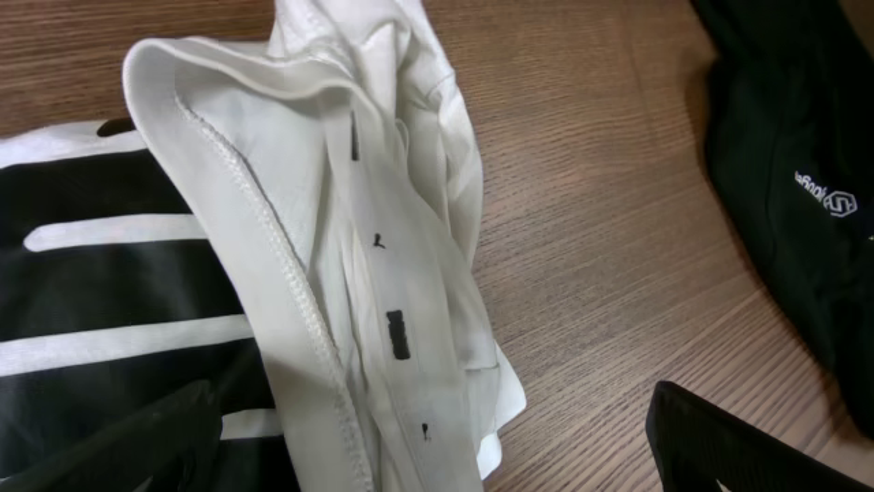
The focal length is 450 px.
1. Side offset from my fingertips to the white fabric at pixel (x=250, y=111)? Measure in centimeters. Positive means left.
+6.0
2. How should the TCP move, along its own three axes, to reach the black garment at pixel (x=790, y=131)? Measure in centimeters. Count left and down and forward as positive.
[-26.6, -0.5, +26.5]
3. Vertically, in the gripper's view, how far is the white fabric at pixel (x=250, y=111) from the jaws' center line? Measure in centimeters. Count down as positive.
-4.9
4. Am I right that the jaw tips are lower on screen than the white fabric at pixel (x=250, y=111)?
yes
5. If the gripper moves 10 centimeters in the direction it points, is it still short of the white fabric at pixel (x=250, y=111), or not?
no
